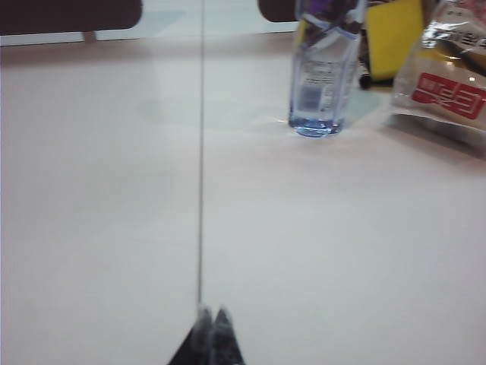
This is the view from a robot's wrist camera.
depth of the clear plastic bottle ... 30.5 centimeters.
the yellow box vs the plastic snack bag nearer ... The plastic snack bag.
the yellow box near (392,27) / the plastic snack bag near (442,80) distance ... 15.7 centimeters.
